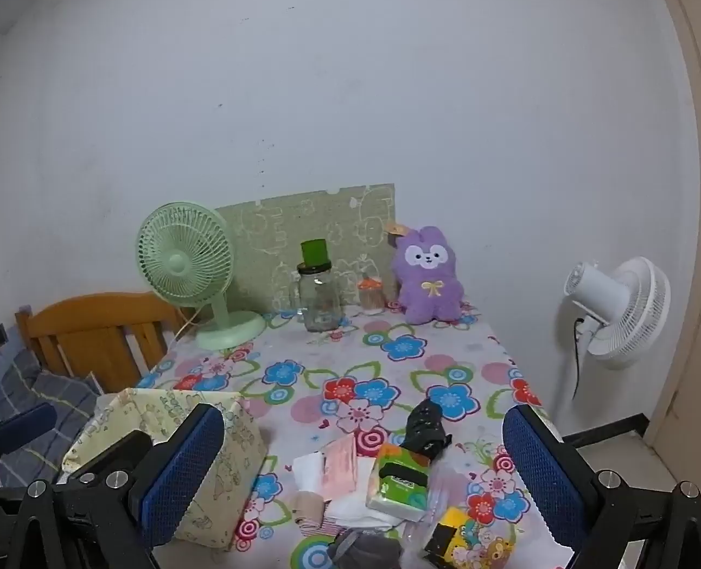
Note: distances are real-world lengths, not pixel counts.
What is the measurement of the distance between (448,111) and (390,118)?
13.3cm

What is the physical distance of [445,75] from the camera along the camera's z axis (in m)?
0.635

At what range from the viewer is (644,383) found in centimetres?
86.1

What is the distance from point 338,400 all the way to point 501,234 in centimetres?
55.5

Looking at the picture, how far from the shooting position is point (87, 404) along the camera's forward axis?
0.754m

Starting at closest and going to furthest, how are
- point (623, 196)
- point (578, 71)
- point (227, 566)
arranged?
point (227, 566) → point (578, 71) → point (623, 196)

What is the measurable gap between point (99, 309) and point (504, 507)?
1.097 metres

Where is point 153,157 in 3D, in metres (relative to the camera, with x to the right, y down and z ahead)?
(-0.508, -0.337, 0.713)

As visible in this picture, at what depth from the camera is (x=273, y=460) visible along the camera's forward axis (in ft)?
1.173

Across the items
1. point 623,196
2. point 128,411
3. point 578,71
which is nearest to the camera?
point 128,411

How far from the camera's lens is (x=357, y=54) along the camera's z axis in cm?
63.0

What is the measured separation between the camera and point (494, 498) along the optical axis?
0.851 feet

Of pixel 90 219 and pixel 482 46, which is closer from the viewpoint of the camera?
pixel 482 46

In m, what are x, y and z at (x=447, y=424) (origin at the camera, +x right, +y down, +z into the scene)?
(0.122, 0.175, 0.380)

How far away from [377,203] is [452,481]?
59.6cm

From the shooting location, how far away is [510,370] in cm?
46.7

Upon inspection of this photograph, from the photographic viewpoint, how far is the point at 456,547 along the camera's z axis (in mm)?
192

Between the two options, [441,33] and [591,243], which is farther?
[591,243]

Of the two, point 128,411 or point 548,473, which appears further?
point 128,411

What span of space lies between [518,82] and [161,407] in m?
0.944

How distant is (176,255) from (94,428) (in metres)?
0.346

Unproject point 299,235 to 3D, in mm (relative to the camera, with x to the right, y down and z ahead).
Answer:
(-120, -116, 772)

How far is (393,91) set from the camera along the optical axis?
0.657 m
